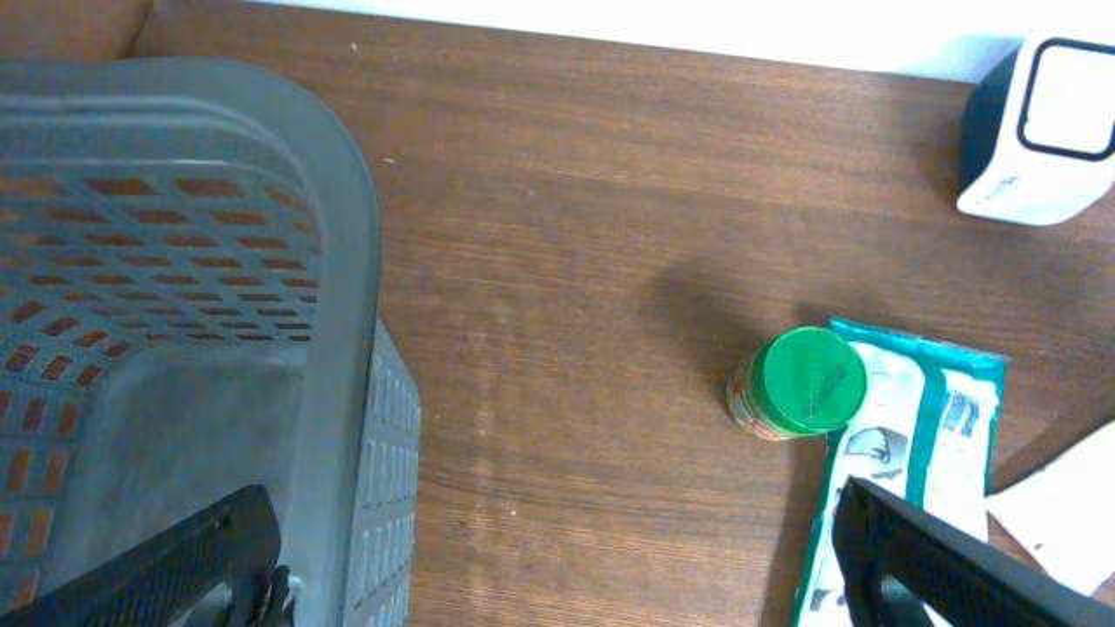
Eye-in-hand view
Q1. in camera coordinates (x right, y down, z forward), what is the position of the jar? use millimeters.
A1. [150, 42, 355]

